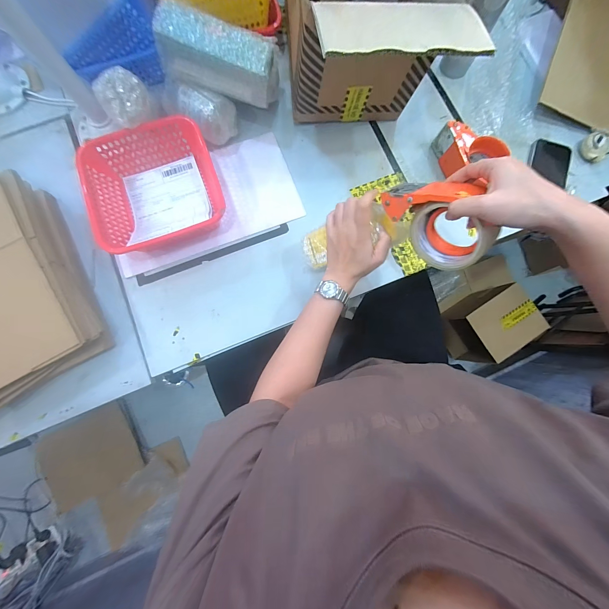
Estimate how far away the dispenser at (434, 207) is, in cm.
36.0
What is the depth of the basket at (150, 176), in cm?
51.2
